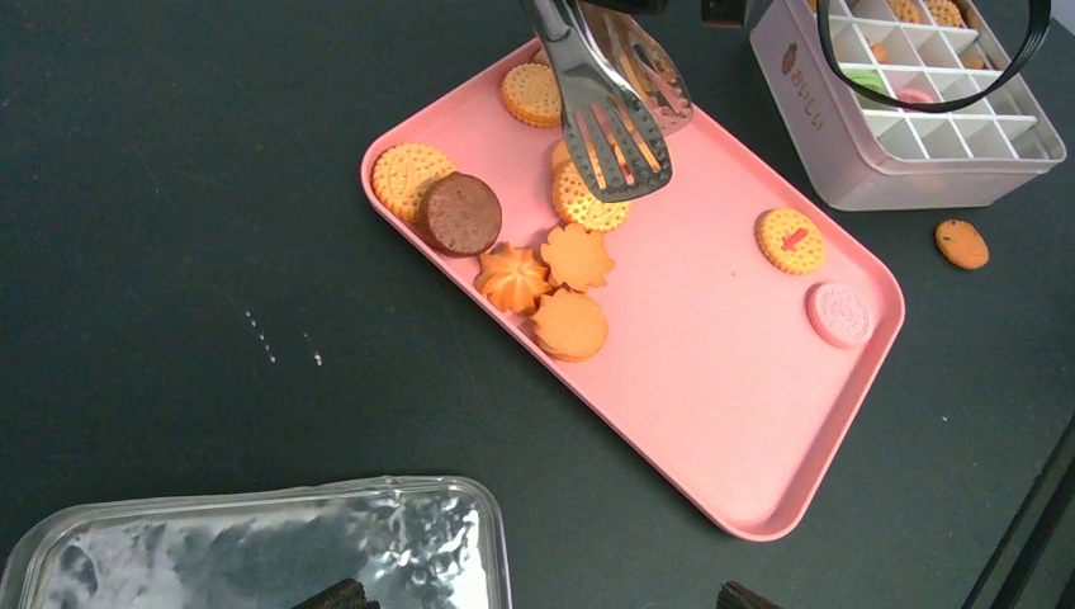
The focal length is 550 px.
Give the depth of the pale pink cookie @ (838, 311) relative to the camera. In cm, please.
34.7 centimeters.

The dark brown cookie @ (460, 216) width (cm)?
4.2 centimeters.

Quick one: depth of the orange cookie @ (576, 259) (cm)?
30.6 centimeters.

